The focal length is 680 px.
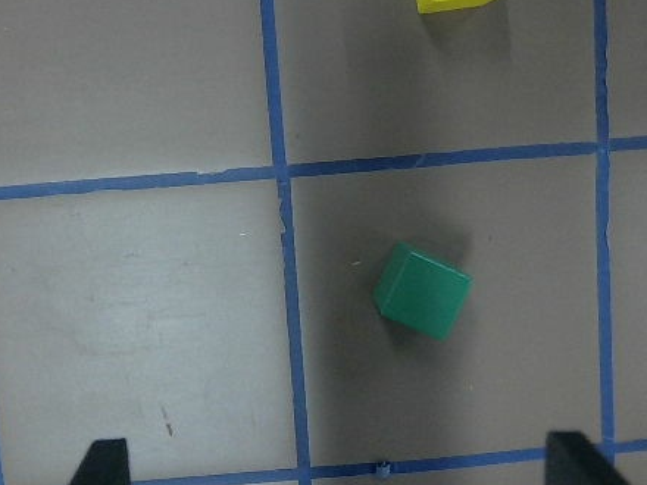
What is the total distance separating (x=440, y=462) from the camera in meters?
0.552

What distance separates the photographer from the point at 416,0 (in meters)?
0.487

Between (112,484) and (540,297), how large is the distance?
0.453 metres

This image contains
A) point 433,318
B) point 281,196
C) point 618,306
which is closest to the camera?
point 433,318

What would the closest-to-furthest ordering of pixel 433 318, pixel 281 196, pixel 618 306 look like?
pixel 433 318
pixel 281 196
pixel 618 306

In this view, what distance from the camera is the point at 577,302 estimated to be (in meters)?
0.539

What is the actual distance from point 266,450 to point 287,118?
0.258 meters

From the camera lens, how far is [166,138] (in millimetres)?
494

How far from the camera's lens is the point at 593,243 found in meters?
0.533

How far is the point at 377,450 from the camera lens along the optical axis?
1.793ft

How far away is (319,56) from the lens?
1.619ft

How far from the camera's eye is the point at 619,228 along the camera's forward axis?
0.533 m

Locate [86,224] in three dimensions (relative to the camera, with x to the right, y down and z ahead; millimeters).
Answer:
(-177, -14, 500)

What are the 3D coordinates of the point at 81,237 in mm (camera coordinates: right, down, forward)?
(-181, -4, 501)

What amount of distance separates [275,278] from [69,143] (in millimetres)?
183

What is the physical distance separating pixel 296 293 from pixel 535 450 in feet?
0.746

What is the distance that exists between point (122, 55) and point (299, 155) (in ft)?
0.486

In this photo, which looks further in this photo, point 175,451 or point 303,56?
point 175,451

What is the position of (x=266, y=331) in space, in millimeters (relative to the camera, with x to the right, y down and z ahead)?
(-44, 68, 524)

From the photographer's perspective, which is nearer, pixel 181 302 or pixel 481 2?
pixel 481 2

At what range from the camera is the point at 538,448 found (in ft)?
1.827

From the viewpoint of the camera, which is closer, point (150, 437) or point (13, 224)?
point (13, 224)

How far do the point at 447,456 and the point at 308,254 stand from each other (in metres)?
0.195
